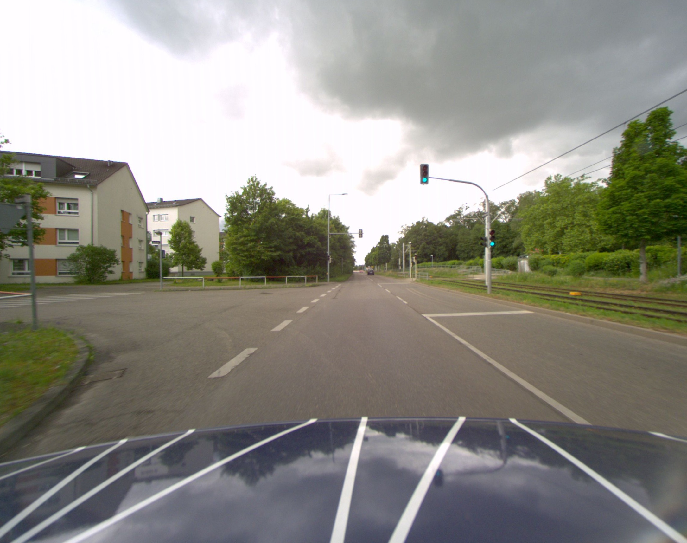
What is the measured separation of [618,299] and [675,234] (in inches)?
207

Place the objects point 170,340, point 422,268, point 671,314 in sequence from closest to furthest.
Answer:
point 170,340, point 671,314, point 422,268

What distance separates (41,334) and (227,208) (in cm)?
2276

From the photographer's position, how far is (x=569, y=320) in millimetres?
7309

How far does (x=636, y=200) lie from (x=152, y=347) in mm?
21789

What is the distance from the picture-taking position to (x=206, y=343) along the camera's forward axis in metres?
7.14

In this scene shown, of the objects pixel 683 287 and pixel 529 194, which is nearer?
pixel 683 287

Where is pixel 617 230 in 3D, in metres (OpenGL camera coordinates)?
(15.39, 2.27, -15.01)

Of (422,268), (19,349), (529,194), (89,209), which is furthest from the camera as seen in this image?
(422,268)

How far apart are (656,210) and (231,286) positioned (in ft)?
97.0

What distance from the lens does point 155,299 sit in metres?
17.1

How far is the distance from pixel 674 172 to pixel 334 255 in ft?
97.7

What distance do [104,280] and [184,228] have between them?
746 inches

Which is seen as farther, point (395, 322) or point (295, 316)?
point (295, 316)

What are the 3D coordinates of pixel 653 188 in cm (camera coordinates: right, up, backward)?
(1628, 433, -1390)

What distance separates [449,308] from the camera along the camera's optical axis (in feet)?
35.9

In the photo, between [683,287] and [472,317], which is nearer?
[472,317]

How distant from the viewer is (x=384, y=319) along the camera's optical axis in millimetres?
9226

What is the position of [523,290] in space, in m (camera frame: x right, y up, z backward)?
(12.56, -1.33, -19.09)

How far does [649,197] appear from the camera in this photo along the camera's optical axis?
13985mm

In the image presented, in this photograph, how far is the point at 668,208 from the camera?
44.3 ft

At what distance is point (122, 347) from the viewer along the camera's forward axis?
7068 millimetres

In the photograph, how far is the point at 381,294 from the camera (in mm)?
17417
